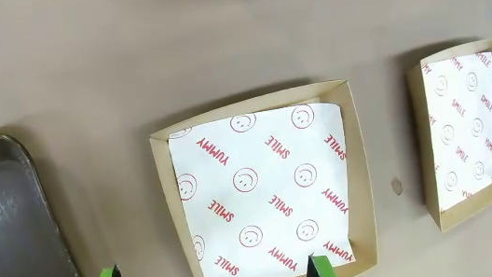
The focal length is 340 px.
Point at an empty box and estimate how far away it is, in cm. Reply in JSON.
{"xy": [263, 200], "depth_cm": 24.3}
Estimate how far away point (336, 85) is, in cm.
21.3
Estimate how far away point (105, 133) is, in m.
0.220
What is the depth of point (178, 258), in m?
0.244
